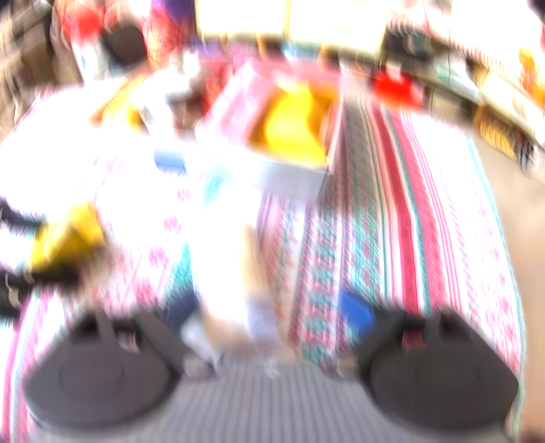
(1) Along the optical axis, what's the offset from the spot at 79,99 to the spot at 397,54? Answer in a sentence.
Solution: The front-to-back separation from the spot at 79,99 back to the spot at 397,54 is 43.6 cm.
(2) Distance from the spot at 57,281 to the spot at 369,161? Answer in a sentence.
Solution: distance from the spot at 369,161 to the spot at 57,281 is roughly 28.9 cm
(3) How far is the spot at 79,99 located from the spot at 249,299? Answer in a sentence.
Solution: From the spot at 79,99 to the spot at 249,299 it is 45.8 cm.
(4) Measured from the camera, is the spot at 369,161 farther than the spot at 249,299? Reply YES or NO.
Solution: YES
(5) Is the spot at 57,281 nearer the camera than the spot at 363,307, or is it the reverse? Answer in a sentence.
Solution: Looking at the spot at 57,281 and the spot at 363,307, what sits nearer the lens is the spot at 363,307.
